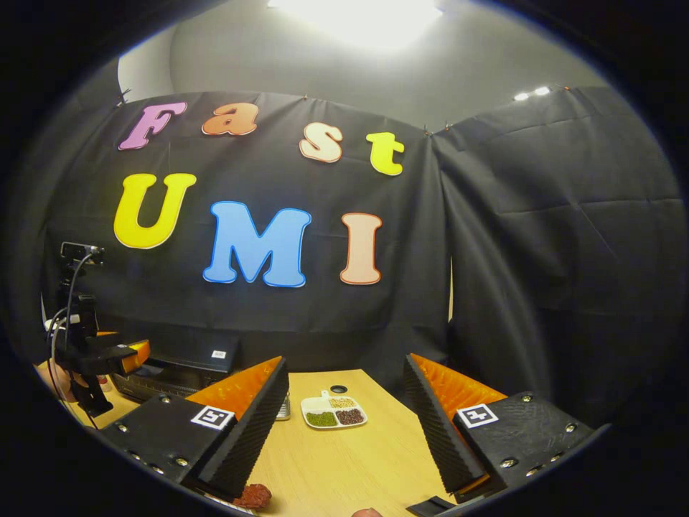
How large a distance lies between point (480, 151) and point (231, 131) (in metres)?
1.09

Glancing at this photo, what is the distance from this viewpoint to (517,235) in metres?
0.67

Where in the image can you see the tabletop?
(349, 459)

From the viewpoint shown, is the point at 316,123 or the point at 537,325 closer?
the point at 537,325

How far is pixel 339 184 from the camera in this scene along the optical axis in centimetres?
87.4

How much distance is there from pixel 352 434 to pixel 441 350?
2.191ft

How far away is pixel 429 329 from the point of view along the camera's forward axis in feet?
2.94

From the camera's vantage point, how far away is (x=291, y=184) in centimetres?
80.3

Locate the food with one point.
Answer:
(253,496)

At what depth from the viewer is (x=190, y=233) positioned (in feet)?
2.17

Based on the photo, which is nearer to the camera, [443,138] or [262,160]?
[262,160]

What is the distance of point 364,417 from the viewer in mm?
438

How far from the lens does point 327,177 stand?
85.9 cm

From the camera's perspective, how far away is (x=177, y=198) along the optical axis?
2.122 ft

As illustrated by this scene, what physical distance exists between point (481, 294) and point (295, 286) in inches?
26.93

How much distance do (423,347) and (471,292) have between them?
0.34 meters

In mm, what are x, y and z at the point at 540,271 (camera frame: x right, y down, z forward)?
(672, 47, 582)

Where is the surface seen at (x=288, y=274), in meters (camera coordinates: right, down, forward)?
(-0.189, 0.062, 0.767)

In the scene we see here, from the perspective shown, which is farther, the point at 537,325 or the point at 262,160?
the point at 262,160
